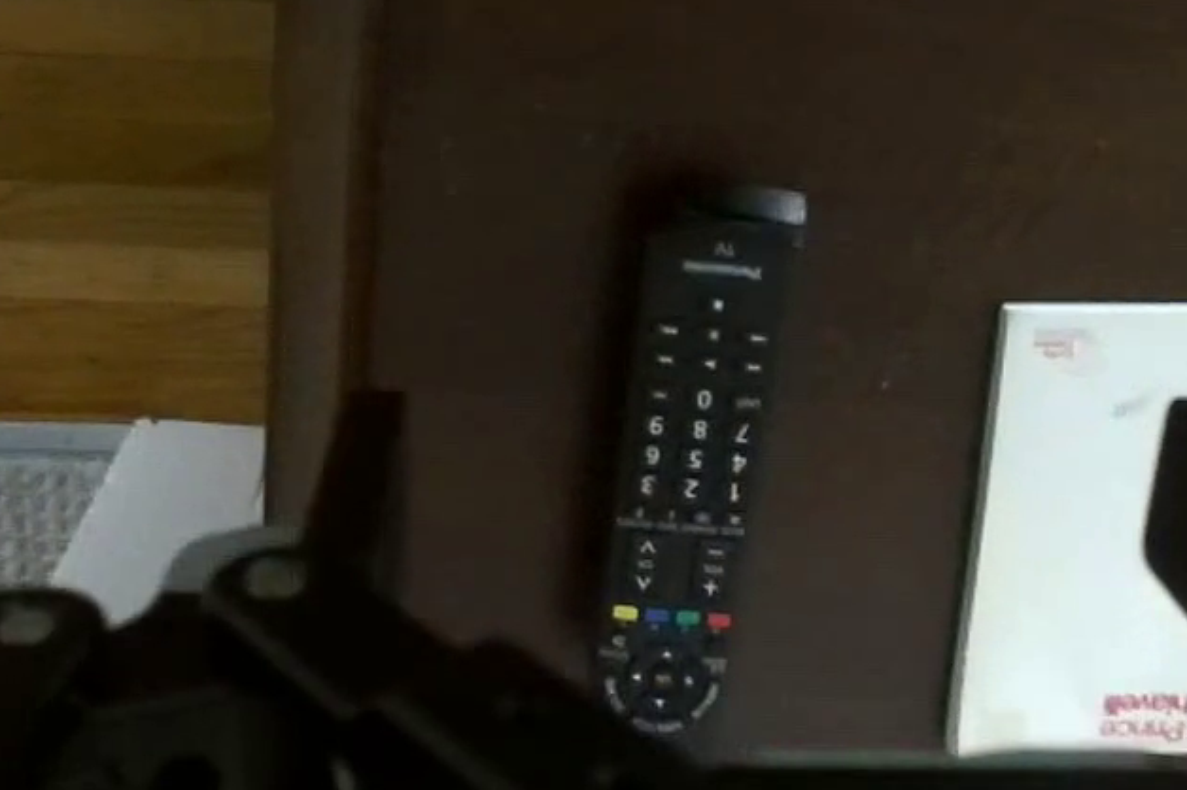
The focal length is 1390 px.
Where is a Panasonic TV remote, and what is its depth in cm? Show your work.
Pixel: (696, 420)
Endpoints: (620, 445), (754, 469)
Size in pixels = √((754 − 620)² + (469 − 445)²) = 136 px
True size ≈ 4.5 cm
Distance from the camera = focal length × true size ÷ size in pixels = 1390 × 4.5 ÷ 136 = 46.0 cm
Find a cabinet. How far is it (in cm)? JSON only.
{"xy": [997, 63], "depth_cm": 46.5}
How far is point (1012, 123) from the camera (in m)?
0.472
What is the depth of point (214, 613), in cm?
11.1
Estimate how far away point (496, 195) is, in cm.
47.4
